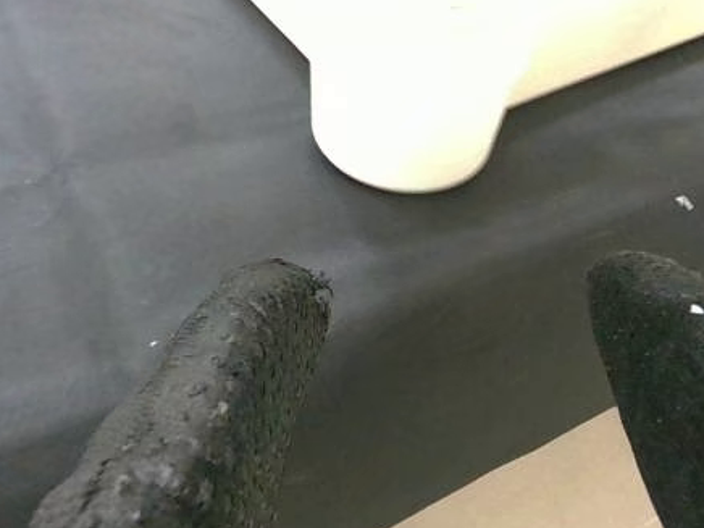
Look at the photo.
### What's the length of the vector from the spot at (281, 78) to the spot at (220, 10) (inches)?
1.9 inches

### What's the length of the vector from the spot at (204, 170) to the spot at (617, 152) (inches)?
5.4 inches

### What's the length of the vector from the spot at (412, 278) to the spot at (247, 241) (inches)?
1.8 inches

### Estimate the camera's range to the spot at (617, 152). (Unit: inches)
8.7 inches

